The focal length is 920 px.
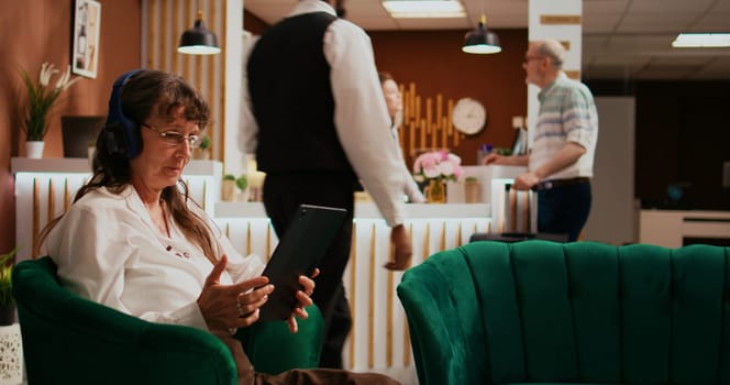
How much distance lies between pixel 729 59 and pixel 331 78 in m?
9.65

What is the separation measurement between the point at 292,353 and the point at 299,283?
231 mm

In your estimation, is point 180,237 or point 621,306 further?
point 621,306

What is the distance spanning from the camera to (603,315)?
104 inches

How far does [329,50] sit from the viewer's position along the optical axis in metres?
2.53

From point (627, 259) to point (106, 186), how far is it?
5.01 feet

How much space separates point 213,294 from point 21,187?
3.45 metres

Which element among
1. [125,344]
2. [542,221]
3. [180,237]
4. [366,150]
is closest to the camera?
[125,344]

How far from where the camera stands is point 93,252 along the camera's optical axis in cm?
170

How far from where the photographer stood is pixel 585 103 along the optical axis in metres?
4.32

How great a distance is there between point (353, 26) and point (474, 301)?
0.85 metres

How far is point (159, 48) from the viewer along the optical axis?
699 centimetres

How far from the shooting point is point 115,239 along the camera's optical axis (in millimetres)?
1754

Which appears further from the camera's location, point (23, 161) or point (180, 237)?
point (23, 161)

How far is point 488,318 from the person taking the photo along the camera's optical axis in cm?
262

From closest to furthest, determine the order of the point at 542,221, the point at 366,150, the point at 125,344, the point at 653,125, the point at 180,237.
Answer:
the point at 125,344 < the point at 180,237 < the point at 366,150 < the point at 542,221 < the point at 653,125

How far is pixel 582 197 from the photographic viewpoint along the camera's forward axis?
4414 mm

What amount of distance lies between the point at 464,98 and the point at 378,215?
5.55 metres

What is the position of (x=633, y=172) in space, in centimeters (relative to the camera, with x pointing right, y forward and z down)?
(391, 1331, -30)

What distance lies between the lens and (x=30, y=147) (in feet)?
16.2

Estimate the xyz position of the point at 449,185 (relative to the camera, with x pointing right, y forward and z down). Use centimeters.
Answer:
(48, 521, -4)

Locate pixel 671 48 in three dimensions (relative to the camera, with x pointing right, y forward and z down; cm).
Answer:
(360, 1077, -169)

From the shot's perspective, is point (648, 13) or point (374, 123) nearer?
point (374, 123)
